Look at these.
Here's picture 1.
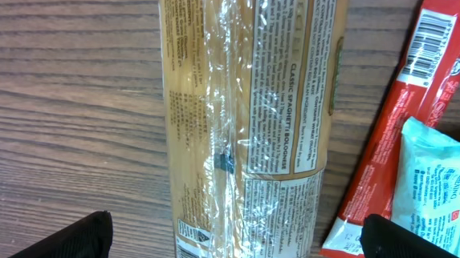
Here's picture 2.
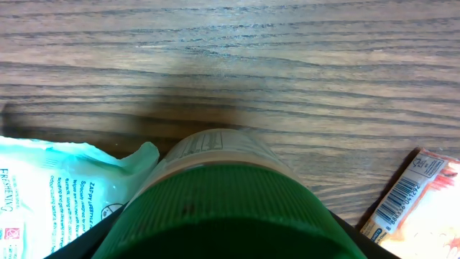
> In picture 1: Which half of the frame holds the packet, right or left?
right
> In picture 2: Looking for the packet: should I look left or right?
right
